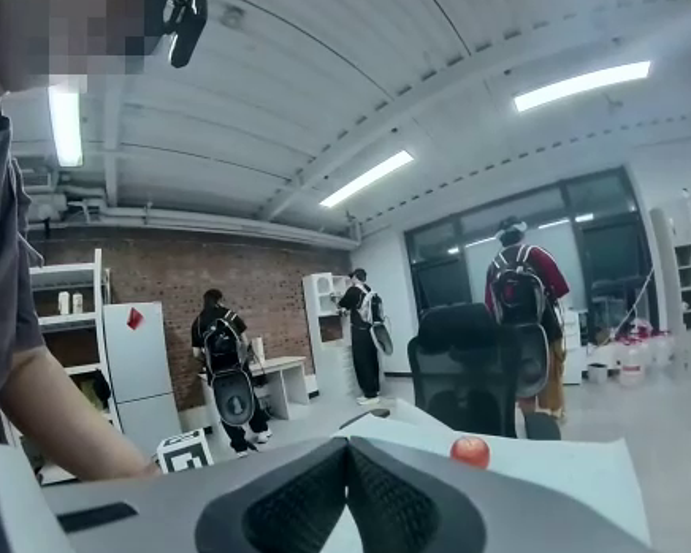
Q1. Let me know the depth of the spot at pixel [461, 219]. (Unit: m)
A1. 3.7

Q2. Which one is closer to the lens, the spot at pixel [308, 202] or the spot at pixel [455, 343], in this image?
A2. spot at pixel [455, 343]

Q3. How far back from the lens is the spot at pixel [404, 230]? (Unit: m)
A3. 4.2

Q4. How far does the spot at pixel [549, 403] lie from the point of view of this shot? (Unit: m)
A4. 1.3

Q5. How far is the spot at pixel [308, 202] to the spot at pixel [404, 230]? (Unit: m)
A5. 1.8

Q6. Camera-to-spot at pixel [317, 341] range? (Unit: m)
A6. 3.6

Q7. depth from camera for the spot at pixel [175, 262]
(Unit: m)
A7. 2.6

Q8. Let me check the distance from the spot at pixel [461, 219] to the spot at pixel [549, 403]. (Unit: m)
A8. 3.1

